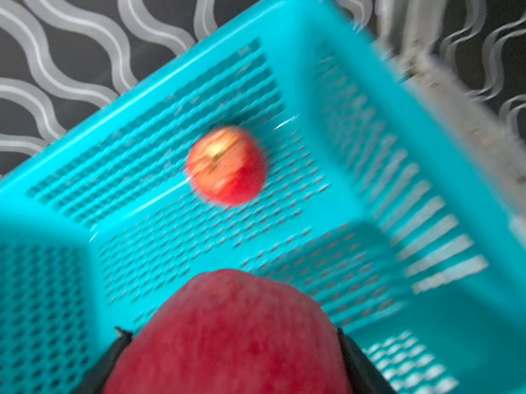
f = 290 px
Operator: What's the red apple at (227, 161)'s width in centimetres? Number only.
Robot: 6.4
Operator: Range to the red apple at (227, 161) in centimetres? Number only.
Robot: 24.1
